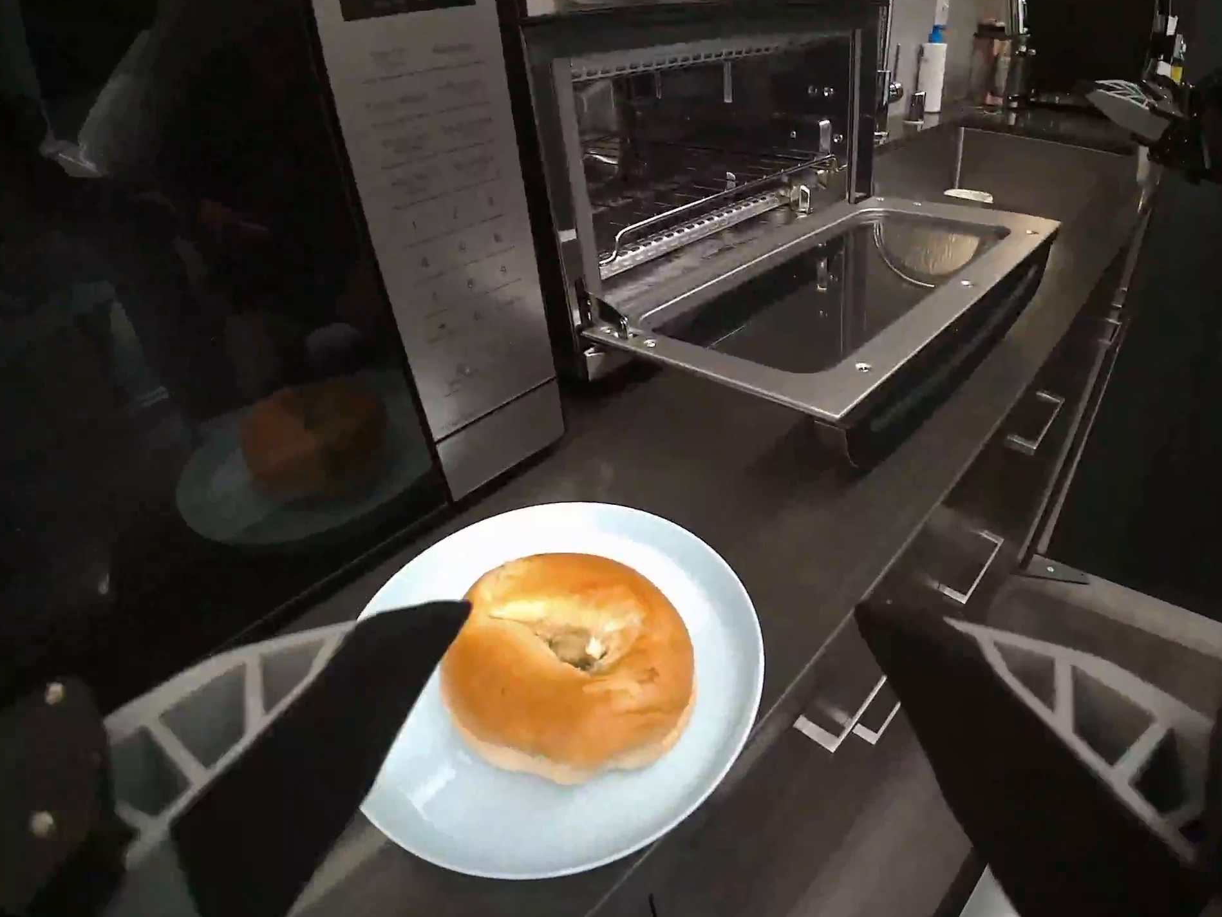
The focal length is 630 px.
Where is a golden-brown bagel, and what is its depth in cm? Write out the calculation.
Location: (615, 673)
Edge pixels: (542, 775), (601, 557)
Apparent size = √((601 - 542)² + (775 - 557)²) = 226 px
Actual size ≈ 8.9 cm
Distance from the camera = focal length · actual size / apparent size = 630 · 8.9 / 226 = 24.8 cm
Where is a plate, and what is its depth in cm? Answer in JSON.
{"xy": [478, 820], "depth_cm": 21.8}
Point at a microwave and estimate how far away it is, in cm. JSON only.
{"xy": [192, 301], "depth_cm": 21.6}
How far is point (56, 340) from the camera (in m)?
0.183
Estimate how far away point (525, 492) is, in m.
0.373
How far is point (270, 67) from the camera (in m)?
0.204
